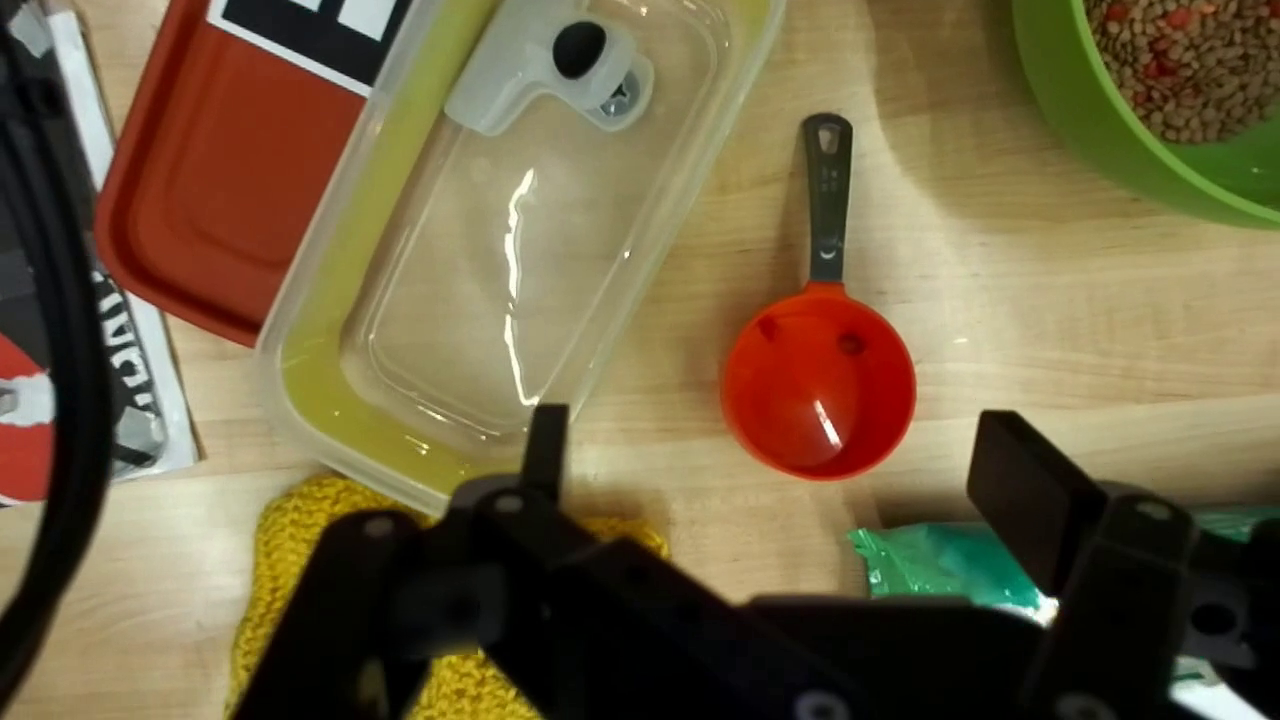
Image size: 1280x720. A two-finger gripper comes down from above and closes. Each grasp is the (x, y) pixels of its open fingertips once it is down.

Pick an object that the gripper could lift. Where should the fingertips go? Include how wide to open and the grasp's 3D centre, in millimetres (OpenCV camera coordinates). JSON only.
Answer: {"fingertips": [[710, 422], [884, 307]], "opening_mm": 89, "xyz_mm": [66, 2, 314]}

